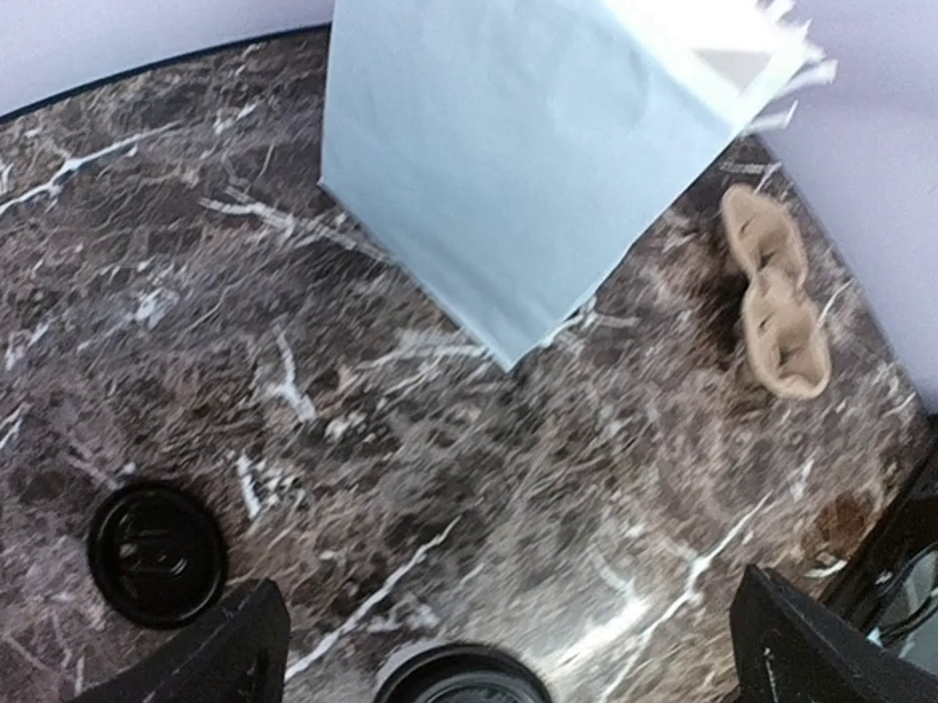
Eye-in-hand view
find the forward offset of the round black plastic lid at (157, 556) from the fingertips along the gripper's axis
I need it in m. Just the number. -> 0.12
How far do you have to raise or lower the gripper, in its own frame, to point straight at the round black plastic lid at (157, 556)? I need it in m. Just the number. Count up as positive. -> -0.15
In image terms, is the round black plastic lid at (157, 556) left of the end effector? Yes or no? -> yes
